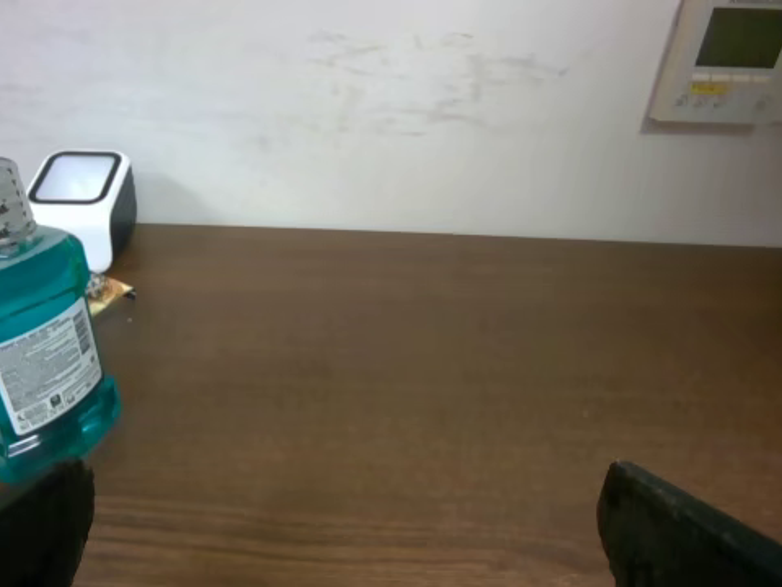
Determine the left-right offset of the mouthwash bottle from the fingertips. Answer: Left: 6.4 inches.
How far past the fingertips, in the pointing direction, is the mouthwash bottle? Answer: About 5.9 inches.
